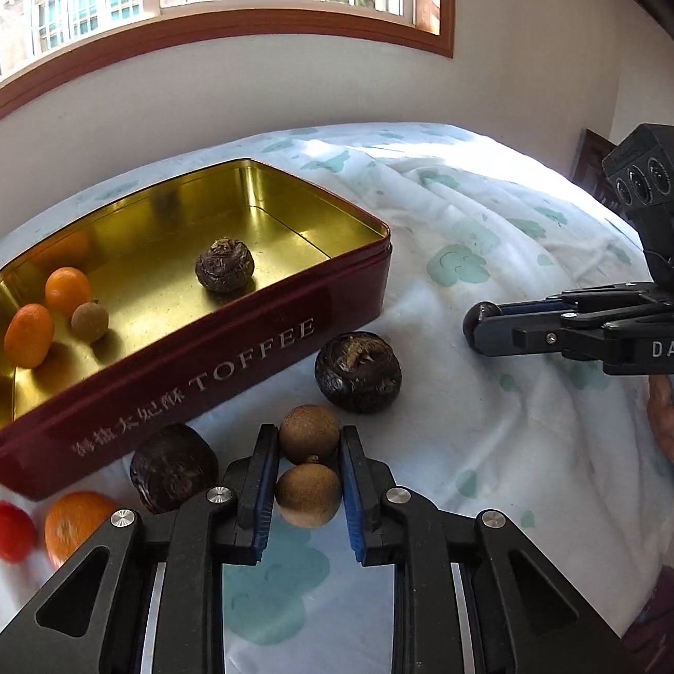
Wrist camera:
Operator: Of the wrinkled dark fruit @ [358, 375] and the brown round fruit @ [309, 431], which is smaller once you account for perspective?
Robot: brown round fruit
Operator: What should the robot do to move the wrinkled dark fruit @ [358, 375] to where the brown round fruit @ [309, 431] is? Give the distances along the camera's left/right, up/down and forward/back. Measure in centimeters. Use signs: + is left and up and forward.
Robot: (1.9, -1.8, -1.6)
